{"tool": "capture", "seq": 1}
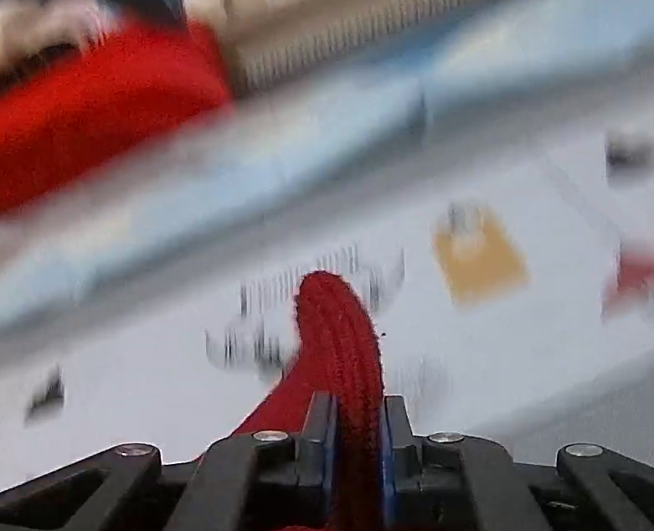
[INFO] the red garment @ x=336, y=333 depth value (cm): 15.1
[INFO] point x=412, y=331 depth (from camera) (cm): 44.2
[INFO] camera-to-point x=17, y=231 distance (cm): 89.3
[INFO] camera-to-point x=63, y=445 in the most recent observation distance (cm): 50.9
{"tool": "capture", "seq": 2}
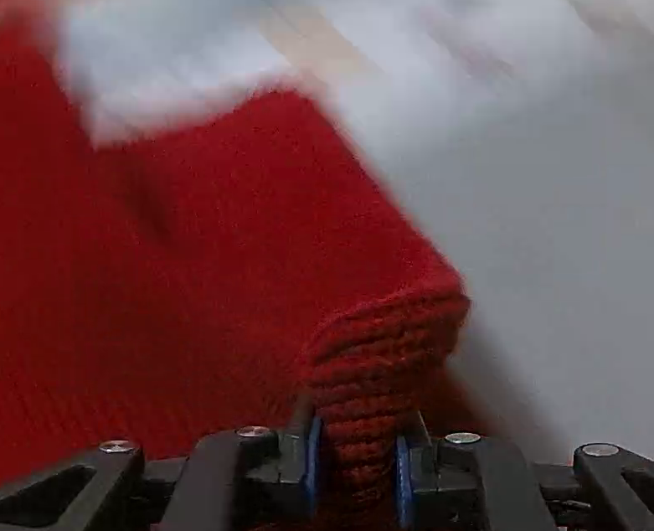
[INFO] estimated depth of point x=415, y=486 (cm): 8.9
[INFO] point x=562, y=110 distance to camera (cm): 34.1
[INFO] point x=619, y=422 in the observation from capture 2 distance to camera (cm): 20.7
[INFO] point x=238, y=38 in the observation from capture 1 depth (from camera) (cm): 126.4
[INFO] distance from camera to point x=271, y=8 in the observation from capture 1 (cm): 124.0
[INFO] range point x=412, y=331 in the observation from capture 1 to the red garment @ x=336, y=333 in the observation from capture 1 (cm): 29.9
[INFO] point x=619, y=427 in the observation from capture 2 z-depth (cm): 20.5
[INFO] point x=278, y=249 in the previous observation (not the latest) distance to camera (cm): 63.4
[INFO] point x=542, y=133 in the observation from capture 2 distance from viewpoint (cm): 33.3
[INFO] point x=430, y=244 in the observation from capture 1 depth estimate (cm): 52.3
